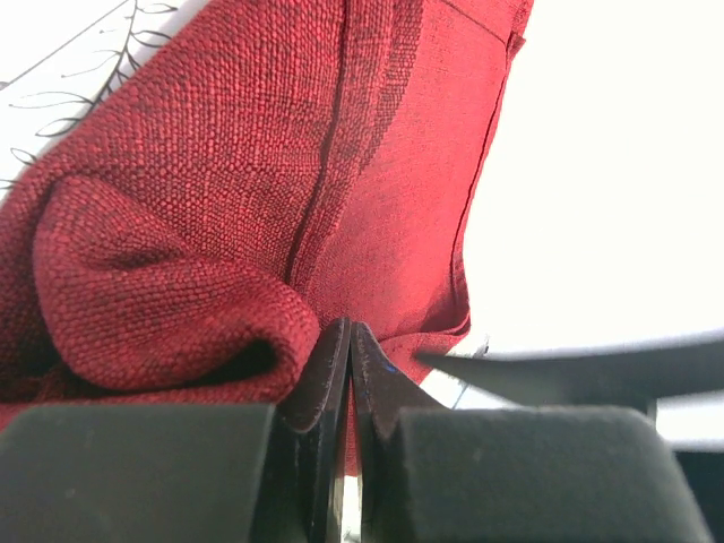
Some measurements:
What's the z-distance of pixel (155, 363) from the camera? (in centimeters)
The camera is 7.6 cm from pixel (155, 363).
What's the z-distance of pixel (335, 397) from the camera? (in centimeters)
The camera is 8.4 cm from pixel (335, 397).
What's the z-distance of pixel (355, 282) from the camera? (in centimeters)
The camera is 16.8 cm from pixel (355, 282).
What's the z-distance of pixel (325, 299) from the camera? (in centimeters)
The camera is 15.1 cm from pixel (325, 299).
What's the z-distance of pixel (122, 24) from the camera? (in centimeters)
The camera is 6.4 cm from pixel (122, 24).
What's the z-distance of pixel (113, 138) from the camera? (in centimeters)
The camera is 6.8 cm from pixel (113, 138).
